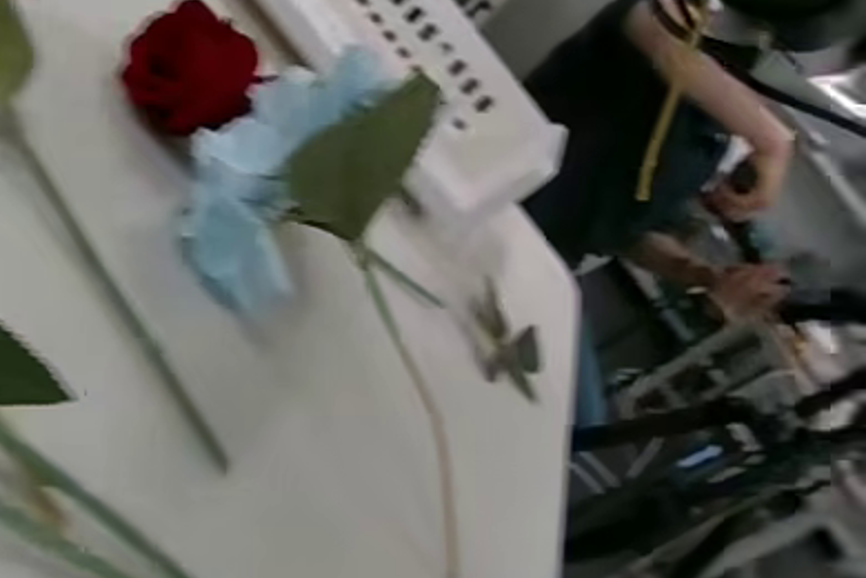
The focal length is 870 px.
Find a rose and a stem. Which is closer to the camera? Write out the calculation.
Rose: pixel (187, 67), depth ≈ 47.6 cm
Stem: pixel (12, 127), depth ≈ 39.6 cm
Compare the depths: 39.6 < 47.6
Answer: stem
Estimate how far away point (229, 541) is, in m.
0.349
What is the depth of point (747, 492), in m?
1.193
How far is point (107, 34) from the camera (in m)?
0.528
